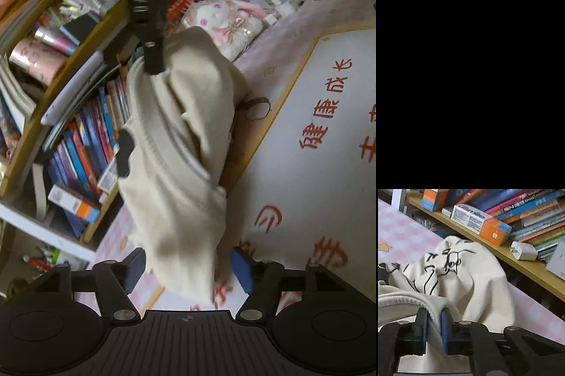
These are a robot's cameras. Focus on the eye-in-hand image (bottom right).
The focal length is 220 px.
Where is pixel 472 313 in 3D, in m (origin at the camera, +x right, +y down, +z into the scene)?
(0.002, 0.037, 0.260)

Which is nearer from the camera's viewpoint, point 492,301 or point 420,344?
point 420,344

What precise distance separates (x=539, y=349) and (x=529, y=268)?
404 millimetres

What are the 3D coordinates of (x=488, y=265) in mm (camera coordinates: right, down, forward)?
(22, -22, 289)

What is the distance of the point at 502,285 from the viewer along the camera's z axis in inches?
10.77

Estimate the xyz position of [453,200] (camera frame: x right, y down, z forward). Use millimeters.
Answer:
(-44, -221, 564)

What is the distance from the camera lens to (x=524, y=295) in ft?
1.49

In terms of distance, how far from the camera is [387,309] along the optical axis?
148mm

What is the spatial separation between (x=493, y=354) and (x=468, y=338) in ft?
0.06

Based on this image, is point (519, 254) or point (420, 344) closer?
point (420, 344)

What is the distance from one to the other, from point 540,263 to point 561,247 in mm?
72

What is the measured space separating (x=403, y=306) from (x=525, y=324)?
284 millimetres

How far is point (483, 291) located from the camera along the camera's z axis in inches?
10.54

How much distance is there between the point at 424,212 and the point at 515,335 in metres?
0.57

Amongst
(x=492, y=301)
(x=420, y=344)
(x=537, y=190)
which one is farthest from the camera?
(x=537, y=190)

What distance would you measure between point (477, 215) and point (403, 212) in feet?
0.77

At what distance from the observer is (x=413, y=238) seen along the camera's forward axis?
0.48 metres

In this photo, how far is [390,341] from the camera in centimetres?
7.6

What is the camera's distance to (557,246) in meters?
0.45

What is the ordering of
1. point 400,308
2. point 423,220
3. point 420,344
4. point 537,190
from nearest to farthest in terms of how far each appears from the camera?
point 420,344 → point 400,308 → point 537,190 → point 423,220

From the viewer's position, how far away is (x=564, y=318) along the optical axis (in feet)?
1.50

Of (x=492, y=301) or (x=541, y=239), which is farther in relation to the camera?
(x=541, y=239)

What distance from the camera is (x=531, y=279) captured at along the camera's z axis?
46.2 cm
